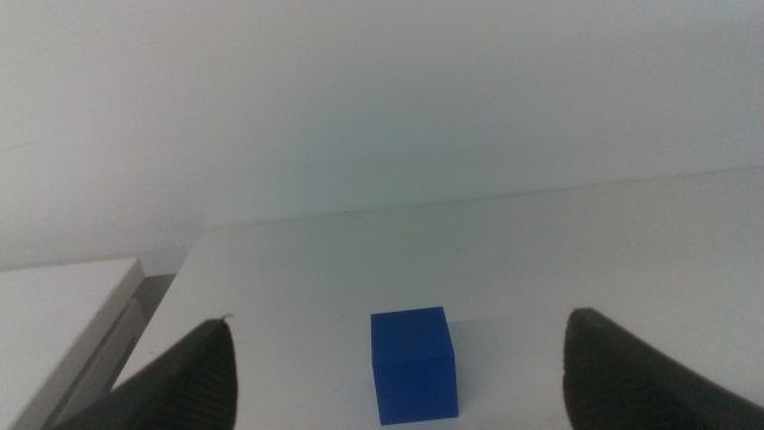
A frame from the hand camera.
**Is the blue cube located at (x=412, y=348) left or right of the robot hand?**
right

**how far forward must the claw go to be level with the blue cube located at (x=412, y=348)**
around 0.173 meters

